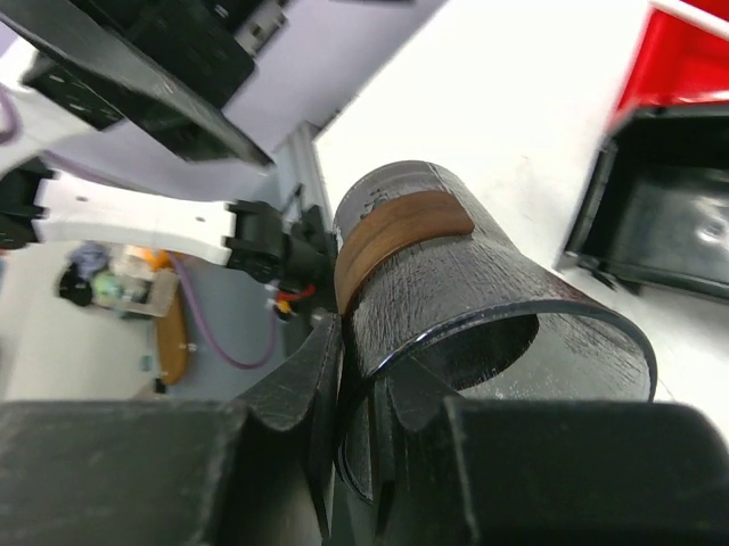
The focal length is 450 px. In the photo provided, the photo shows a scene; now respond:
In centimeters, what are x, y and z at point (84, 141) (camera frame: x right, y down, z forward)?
(-45.3, -21.3, 72.5)

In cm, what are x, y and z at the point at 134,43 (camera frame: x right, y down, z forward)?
(-9.9, -9.9, 19.3)

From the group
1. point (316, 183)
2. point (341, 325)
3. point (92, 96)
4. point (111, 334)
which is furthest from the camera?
point (111, 334)

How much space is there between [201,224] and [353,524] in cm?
37.4

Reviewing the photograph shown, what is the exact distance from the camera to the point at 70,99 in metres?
0.297

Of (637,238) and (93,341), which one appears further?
(93,341)

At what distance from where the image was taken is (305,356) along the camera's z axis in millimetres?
104

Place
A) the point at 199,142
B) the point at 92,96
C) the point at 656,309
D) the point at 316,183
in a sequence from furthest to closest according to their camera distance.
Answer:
the point at 316,183 → the point at 656,309 → the point at 92,96 → the point at 199,142

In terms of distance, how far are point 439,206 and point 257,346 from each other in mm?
611

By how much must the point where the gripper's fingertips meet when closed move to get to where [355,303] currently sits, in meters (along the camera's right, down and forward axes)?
(0.001, -0.010, -0.022)

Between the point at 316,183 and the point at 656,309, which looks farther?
the point at 316,183

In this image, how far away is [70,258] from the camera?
2547mm

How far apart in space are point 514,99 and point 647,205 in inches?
7.63

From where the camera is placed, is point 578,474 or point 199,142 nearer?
point 578,474

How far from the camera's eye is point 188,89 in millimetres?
162

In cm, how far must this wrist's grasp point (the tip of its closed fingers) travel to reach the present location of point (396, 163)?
7.2

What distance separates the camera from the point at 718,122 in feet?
0.906

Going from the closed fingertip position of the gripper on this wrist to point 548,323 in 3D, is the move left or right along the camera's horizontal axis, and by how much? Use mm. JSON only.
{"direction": "right", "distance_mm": 63}

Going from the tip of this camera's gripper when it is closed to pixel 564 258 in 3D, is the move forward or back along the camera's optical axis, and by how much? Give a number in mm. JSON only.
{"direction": "forward", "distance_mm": 199}

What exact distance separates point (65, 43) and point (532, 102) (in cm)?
42.8

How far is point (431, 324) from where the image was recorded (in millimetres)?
92

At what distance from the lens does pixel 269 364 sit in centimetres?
67.0

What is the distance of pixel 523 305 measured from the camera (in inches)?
3.52

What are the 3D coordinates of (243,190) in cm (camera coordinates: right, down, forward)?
(-23.7, -16.1, 89.3)

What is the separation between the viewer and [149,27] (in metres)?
0.193

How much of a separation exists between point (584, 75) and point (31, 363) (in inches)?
101.43

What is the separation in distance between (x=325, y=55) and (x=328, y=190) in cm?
21.6
